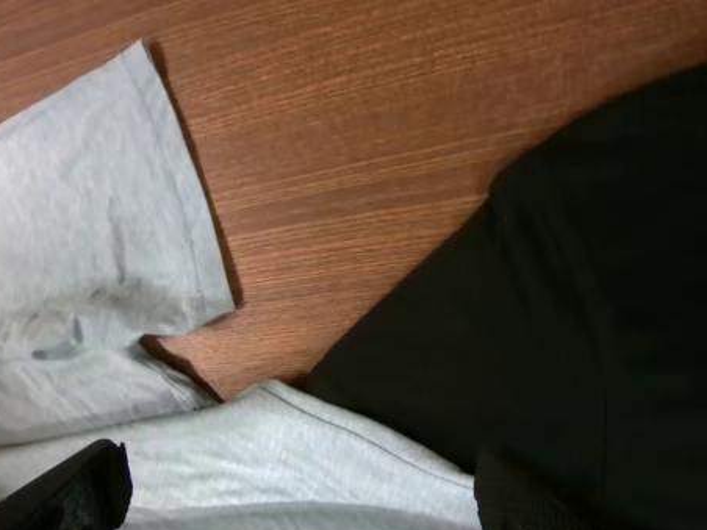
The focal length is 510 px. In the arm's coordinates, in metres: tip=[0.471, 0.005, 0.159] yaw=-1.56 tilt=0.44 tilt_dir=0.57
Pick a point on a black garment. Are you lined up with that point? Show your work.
Black garment: at (653, 268)
Going straight down, the gripper lands at: (384, 331)
Error right in the image ≈ 0.118 m
Error up in the image ≈ 0.034 m
Image right, in the arm's axes = (cos(yaw), sin(yaw)) = (cos(-1.56), sin(-1.56)) = (0.011, -1.000)
Image up, in the arm's axes = (-sin(yaw), cos(yaw)) = (1.000, 0.011)
Move = error right × image right + error up × image up = 0.118 × (0.011, -1.000) + 0.034 × (1.000, 0.011) = (0.035, -0.118) m
New position = tip + move = (0.471, 0.005) + (0.035, -0.118) = (0.506, -0.113) m
Length of the move = √(0.035² + (-0.118)²) = 0.123 m
Lined up (within 0.02 m)? 0.123 ≥ 0.02, so no
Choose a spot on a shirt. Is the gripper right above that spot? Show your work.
Shirt: at (41, 268)
Going straight down, the gripper lands at: (384, 331)
Error right in the image ≈ -0.209 m
Error up in the image ≈ 0.029 m
Image right, in the arm's axes = (cos(yaw), sin(yaw)) = (cos(-1.56), sin(-1.56)) = (0.011, -1.000)
Image up, in the arm's axes = (-sin(yaw), cos(yaw)) = (1.000, 0.011)
Move = error right × image right + error up × image up = -0.209 × (0.011, -1.000) + 0.029 × (1.000, 0.011) = (0.027, 0.209) m
New position = tip + move = (0.471, 0.005) + (0.027, 0.209) = (0.498, 0.214) m
Length of the move = √(0.027² + 0.209²) = 0.211 m
Lined up (within 0.02 m)? 0.211 ≥ 0.02, so no
